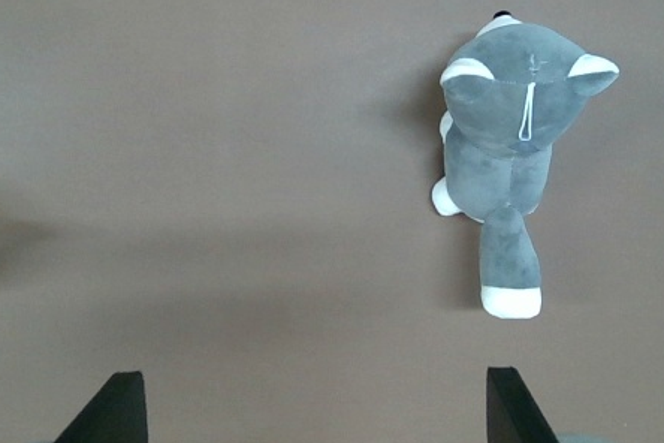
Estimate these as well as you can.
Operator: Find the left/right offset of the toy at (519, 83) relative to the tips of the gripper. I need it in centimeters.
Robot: 14.2 centimetres right to line up with the toy at (519, 83).
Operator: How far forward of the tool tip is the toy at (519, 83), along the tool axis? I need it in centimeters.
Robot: 29.9 centimetres along the approach axis.
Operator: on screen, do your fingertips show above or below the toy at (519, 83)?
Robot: The fingertips appear below the toy at (519, 83) in the picture.
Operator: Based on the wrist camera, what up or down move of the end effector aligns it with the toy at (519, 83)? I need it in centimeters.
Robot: 9.1 centimetres up in the tool frame.
